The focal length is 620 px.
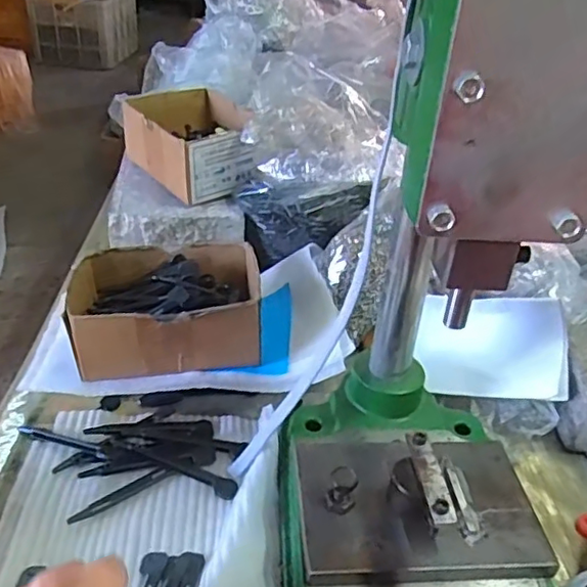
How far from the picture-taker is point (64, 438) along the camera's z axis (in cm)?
48.4

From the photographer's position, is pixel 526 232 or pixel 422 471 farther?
pixel 422 471

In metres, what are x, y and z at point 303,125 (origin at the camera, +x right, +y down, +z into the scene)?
(0.010, -0.167, 0.621)

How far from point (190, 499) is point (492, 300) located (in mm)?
298

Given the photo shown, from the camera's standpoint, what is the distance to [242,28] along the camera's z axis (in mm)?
1101

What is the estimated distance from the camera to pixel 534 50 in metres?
0.24

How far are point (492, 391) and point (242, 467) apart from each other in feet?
0.71

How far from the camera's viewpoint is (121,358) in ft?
1.72

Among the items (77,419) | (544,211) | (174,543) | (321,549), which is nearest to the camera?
(544,211)

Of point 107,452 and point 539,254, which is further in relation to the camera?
point 539,254

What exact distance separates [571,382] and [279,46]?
3.064 ft

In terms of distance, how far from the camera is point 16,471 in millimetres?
458

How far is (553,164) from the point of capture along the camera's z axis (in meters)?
0.26

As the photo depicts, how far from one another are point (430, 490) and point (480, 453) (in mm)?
75

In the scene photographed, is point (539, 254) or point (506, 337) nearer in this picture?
point (506, 337)

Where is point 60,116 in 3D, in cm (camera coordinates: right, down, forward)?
(-88.1, -67.2, 236.5)

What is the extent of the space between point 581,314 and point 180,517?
400 millimetres

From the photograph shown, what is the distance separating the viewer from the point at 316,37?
1156 millimetres

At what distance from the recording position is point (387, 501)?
0.40 m

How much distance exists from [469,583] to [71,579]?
0.22 meters

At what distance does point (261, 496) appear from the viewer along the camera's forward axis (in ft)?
1.45

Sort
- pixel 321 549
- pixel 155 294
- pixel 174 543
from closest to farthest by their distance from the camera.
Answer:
pixel 321 549
pixel 174 543
pixel 155 294

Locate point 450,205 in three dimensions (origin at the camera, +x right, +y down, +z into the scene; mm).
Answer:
(68, -38, 271)
